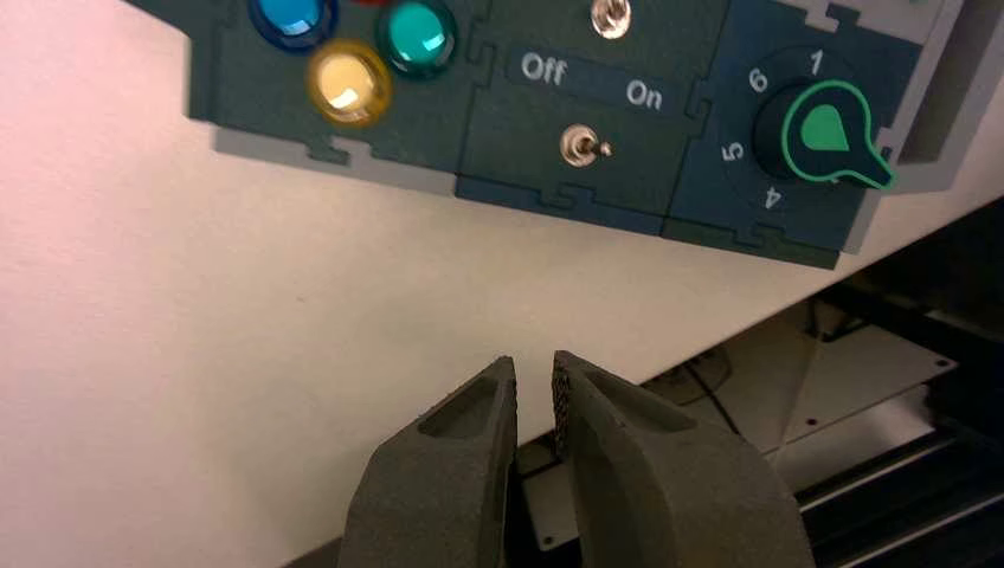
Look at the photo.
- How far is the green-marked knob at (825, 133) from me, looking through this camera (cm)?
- The depth is 22 cm.
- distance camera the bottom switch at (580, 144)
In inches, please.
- Somewhere near 9 in.
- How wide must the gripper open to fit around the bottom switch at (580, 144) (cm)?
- I'd put it at 2 cm.
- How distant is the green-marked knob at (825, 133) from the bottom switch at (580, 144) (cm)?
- About 11 cm, straight-line.
